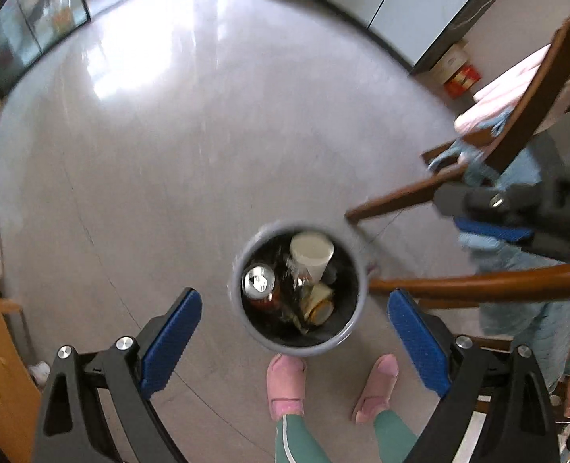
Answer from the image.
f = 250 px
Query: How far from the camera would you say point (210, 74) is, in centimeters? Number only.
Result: 72.4
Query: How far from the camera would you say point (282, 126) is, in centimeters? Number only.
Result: 71.4
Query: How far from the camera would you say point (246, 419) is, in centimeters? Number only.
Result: 52.6
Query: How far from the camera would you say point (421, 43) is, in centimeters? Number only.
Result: 73.0
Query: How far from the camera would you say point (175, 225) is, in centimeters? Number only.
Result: 60.9
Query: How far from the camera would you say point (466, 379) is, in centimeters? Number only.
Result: 4.6
